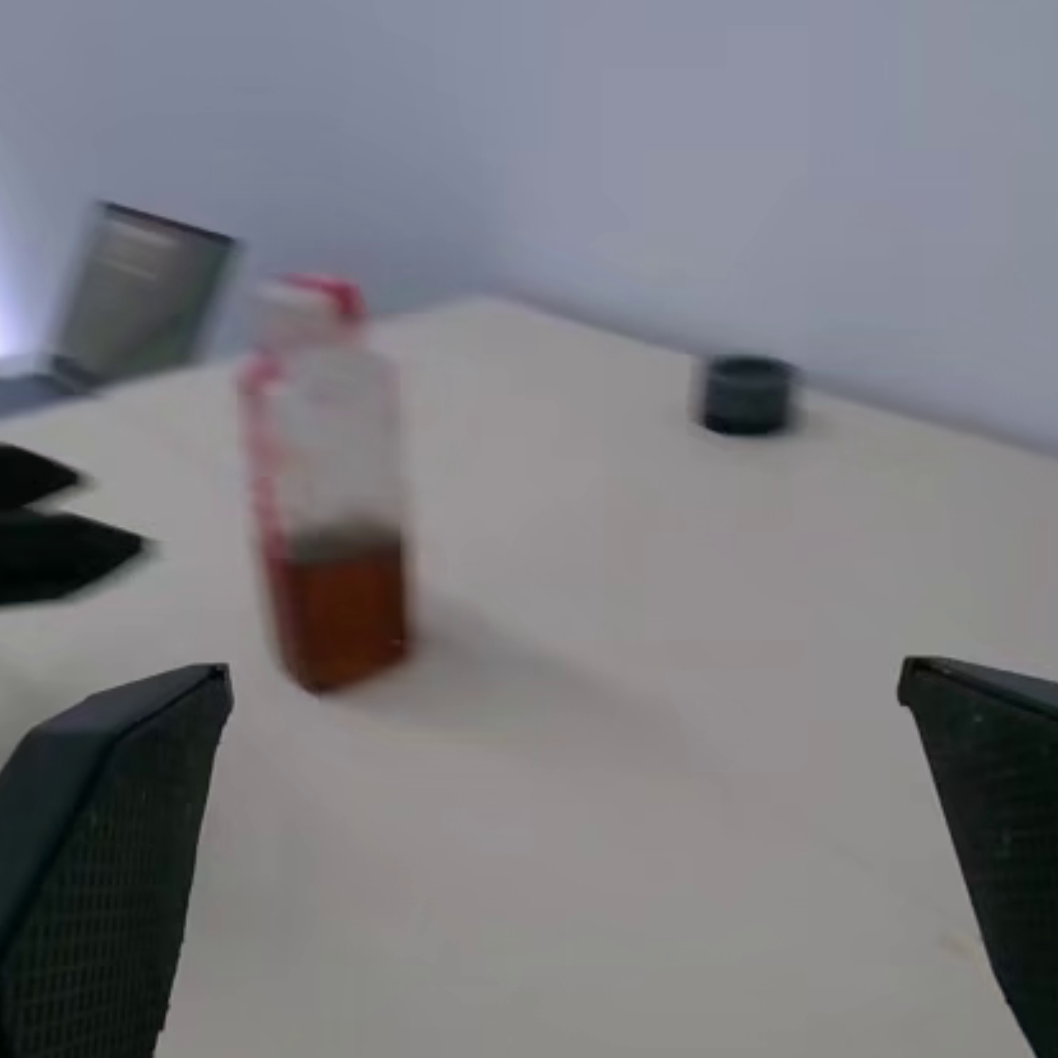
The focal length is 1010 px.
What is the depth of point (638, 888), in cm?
32.7
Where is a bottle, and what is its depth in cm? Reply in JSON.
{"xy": [314, 393], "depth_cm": 34.5}
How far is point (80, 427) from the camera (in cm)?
70.6
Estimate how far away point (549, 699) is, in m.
0.417
